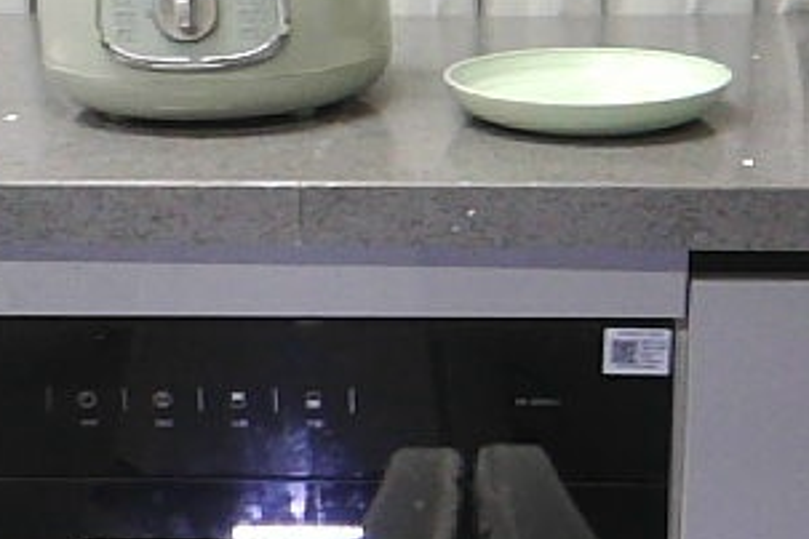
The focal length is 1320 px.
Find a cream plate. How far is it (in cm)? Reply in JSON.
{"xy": [618, 76], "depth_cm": 97.7}
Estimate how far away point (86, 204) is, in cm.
77.5
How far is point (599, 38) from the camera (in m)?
1.21
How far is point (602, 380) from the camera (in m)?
0.81
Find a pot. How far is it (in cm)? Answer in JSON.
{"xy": [185, 22], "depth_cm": 83.1}
